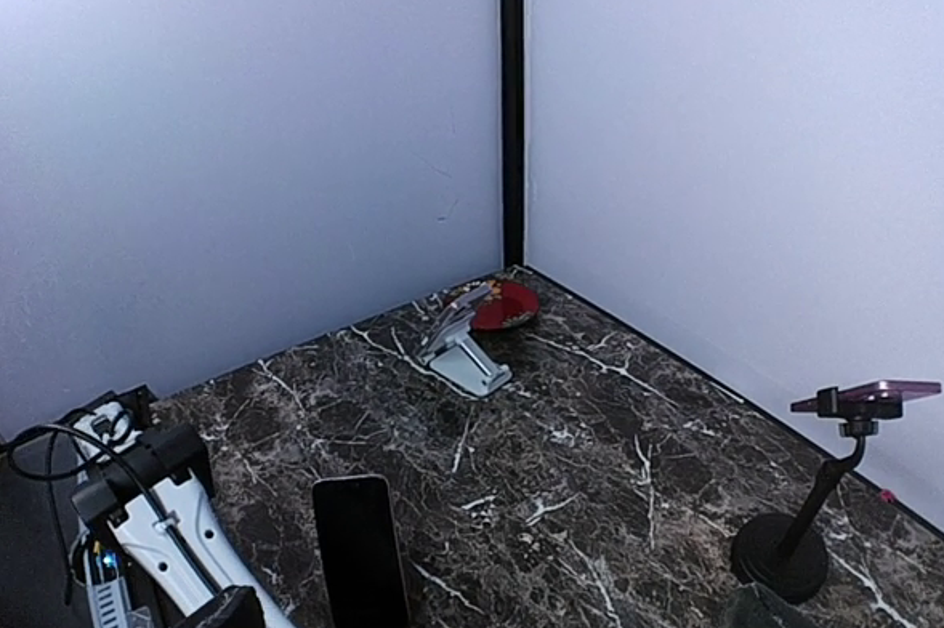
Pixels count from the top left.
1. what's the forward distance to the purple-edged phone located at [903, 391] from the fingertips along the gripper's axis
215 millimetres.
2. Is the purple-edged phone located at [903, 391] further left than the gripper is?
No.
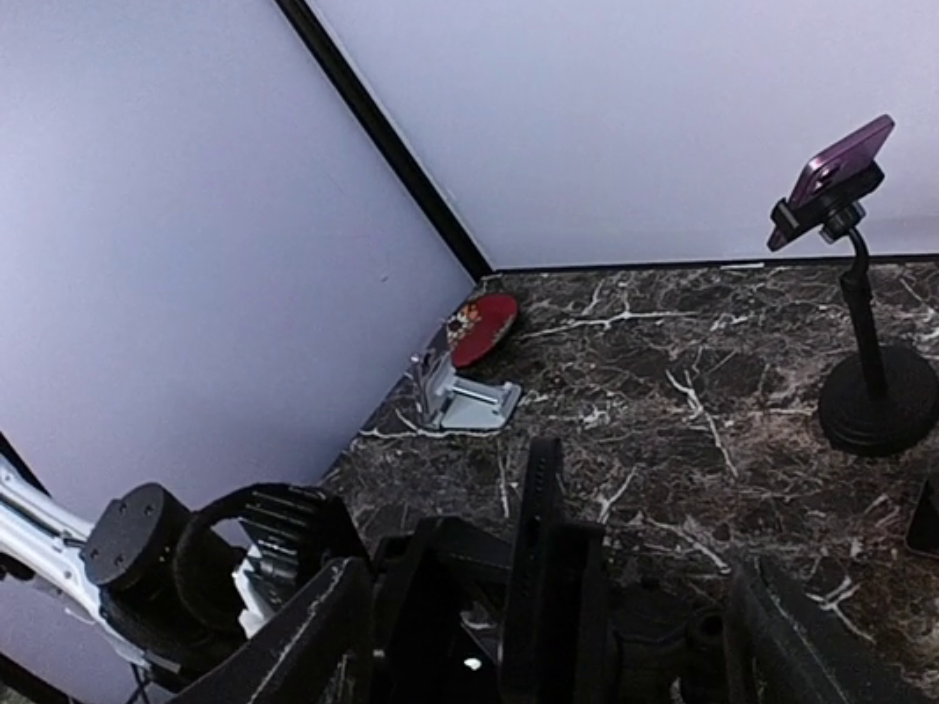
3. what's the forward distance to the purple phone located at [850, 155] from the fingertips along the gripper's axis
254 millimetres.
4. Is the purple phone located at [850, 155] further left than the gripper is?
No.
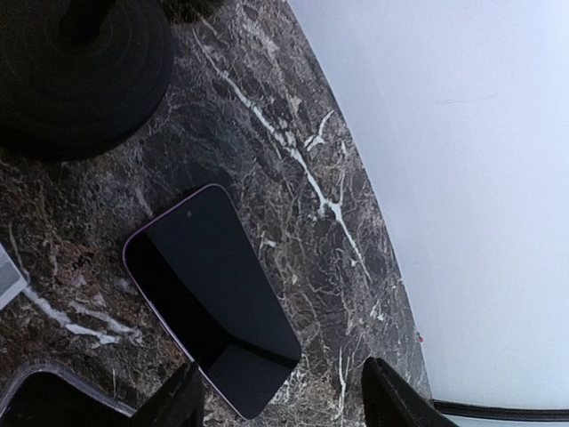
5. what's the forward distance to the phone located at [194, 267] from the fingertips along the gripper's axis
70 millimetres.
6. Is the phone located at [194, 267] further left than the gripper is?
Yes.
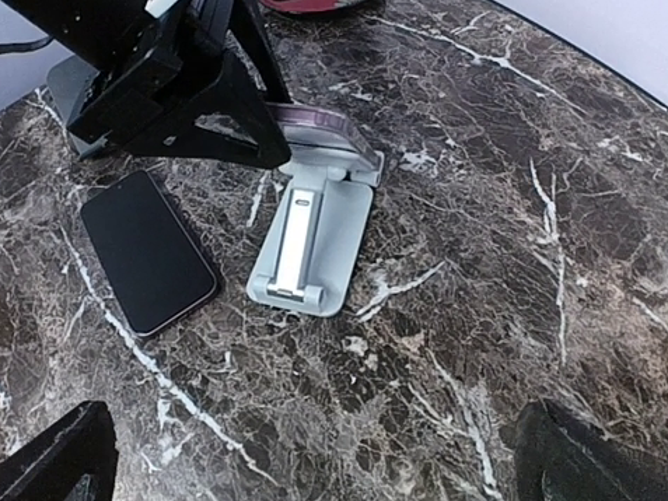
7. what's the forward distance to the white folding phone stand located at [303, 270] from the fingertips along the gripper's axis
181 millimetres.
